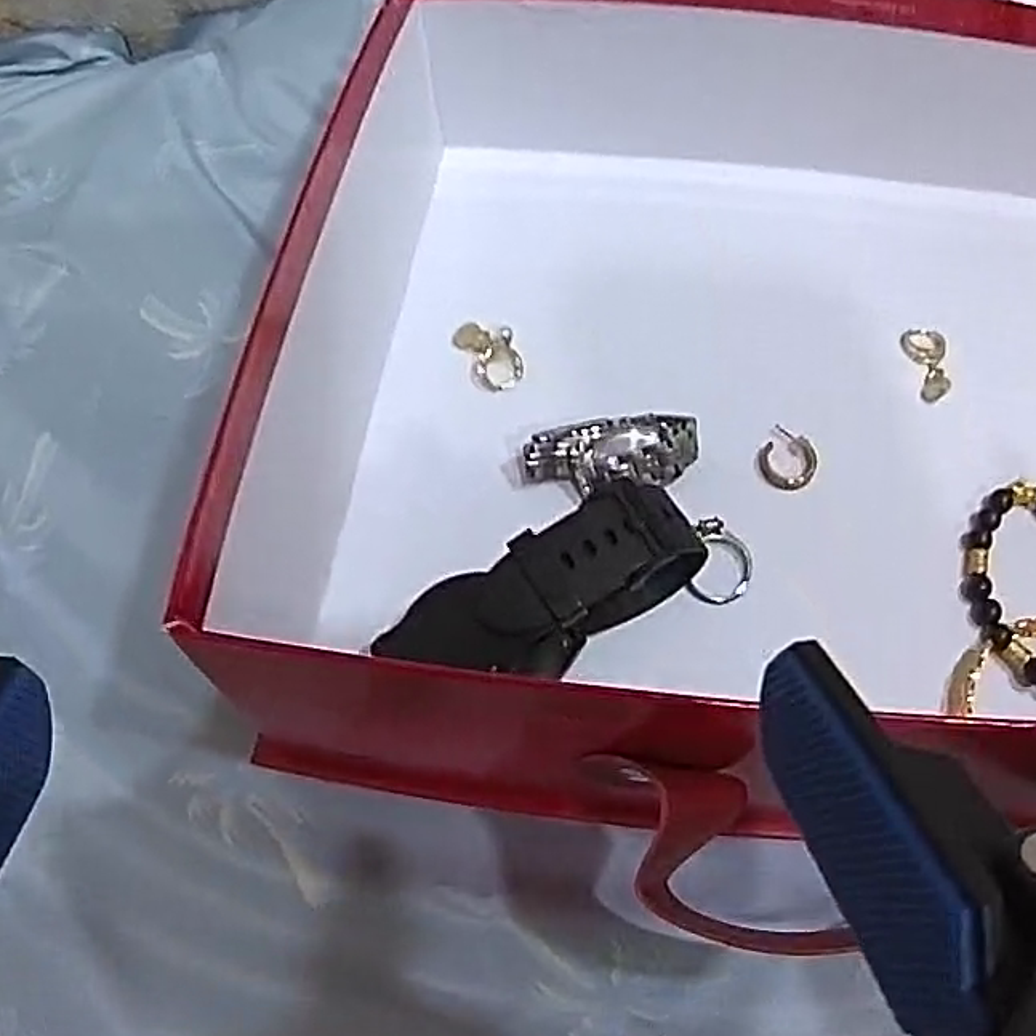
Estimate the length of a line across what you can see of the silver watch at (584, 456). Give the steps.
Physical size: about 5.4 cm
Opposite edges: (519, 463), (699, 445)
Size in pixels = sqrt((699 - 519)^2 + (463 - 445)^2) = 181 px
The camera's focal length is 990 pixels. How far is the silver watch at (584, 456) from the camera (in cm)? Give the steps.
Depth = focal length * physical size / size in pixels = 990 * 5.4 / 181 = 29.5 cm
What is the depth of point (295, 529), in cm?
25.4
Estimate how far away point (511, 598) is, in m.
0.242
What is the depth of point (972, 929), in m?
0.061
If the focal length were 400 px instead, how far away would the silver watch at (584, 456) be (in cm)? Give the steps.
Depth = focal length * physical size / size in pixels = 400 * 5.4 / 181 = 11.9 cm
